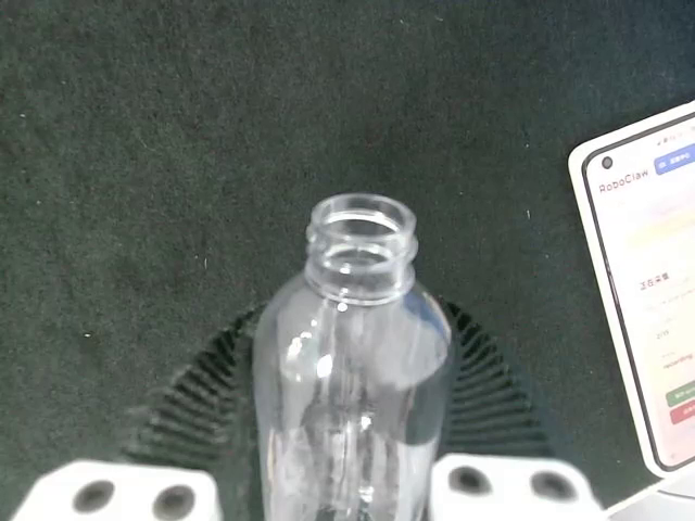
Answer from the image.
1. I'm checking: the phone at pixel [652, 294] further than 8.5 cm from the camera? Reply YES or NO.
YES
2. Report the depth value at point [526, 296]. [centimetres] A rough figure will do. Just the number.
21
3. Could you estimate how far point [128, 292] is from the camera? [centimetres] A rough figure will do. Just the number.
19
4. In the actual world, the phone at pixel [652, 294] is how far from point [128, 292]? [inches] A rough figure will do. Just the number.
8
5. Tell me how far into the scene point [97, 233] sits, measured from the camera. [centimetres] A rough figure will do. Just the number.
18
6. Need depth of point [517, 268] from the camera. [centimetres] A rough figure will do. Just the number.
20
